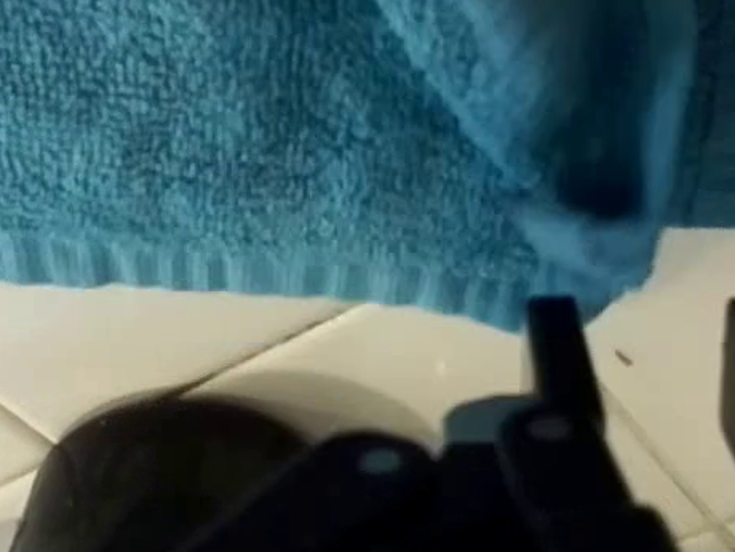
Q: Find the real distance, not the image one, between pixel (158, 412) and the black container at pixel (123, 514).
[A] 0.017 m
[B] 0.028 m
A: B
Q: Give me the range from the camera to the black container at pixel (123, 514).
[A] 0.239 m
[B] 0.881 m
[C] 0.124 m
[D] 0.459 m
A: A
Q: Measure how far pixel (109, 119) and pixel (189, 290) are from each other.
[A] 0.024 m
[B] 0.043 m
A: B
